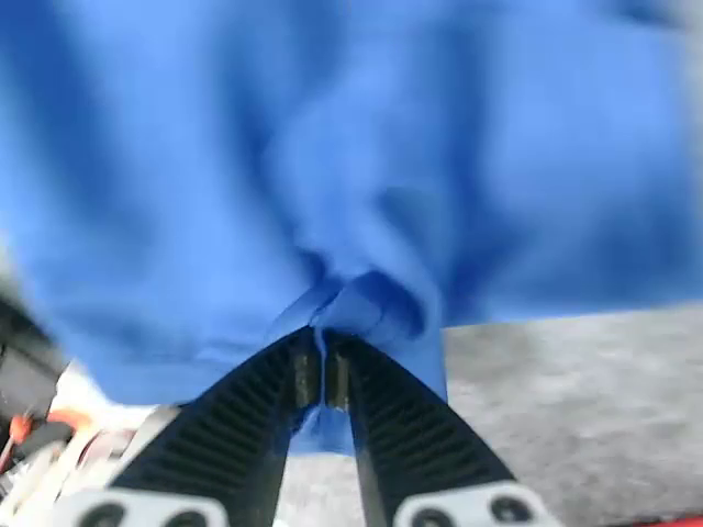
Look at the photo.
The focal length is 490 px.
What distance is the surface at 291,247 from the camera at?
0.145 m, roughly.
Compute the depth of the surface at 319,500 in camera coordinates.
Roughly 0.302 m.
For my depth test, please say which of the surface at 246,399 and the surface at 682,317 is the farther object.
The farther one is the surface at 682,317.
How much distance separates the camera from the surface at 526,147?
0.112 m or so.
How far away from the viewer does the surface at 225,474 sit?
It's about 0.083 m away.
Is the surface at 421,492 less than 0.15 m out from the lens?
Yes
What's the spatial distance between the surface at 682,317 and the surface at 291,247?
Best guess: 0.112 m.
